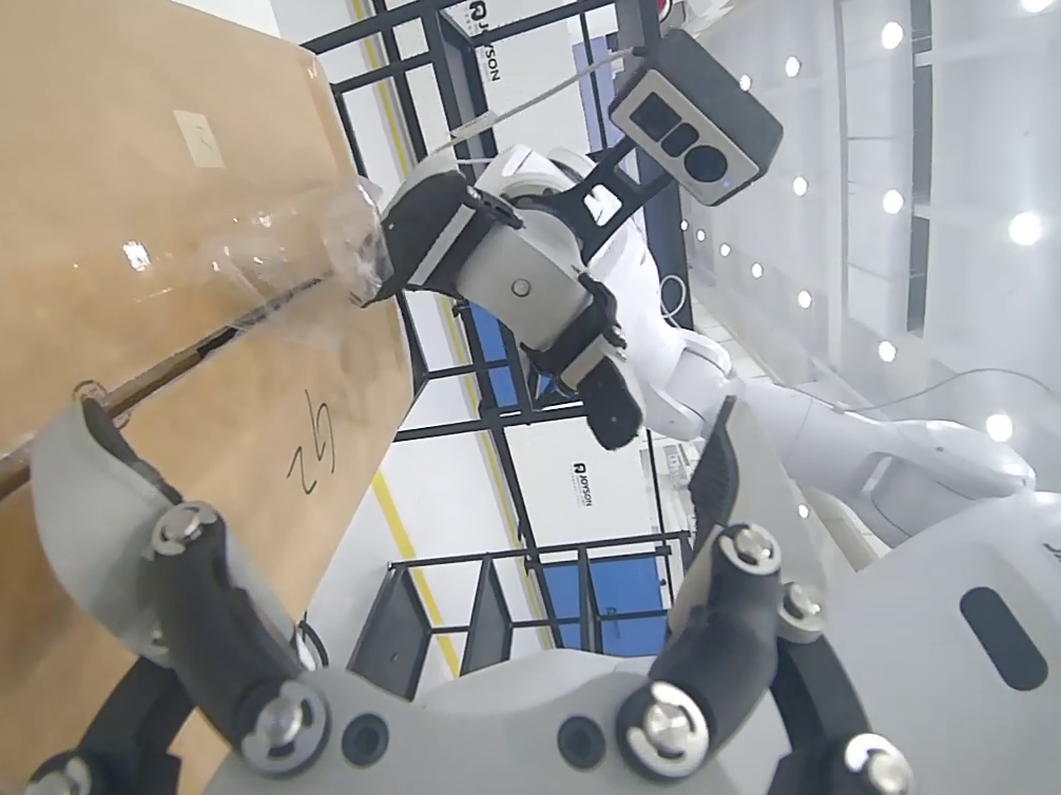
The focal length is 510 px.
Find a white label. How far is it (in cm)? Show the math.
Pixel: (205, 153)
Edges: (188, 111), (211, 168)
Size in the image = √((211 - 188)² + (168 - 111)²) = 61 px
True size ≈ 2.2 cm
Depth = focal length × true size / size in the image = 510 × 2.2 / 61 = 18.4 cm
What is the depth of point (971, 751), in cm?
23.7
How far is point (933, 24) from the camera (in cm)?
347.1
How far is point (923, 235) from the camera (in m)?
4.154
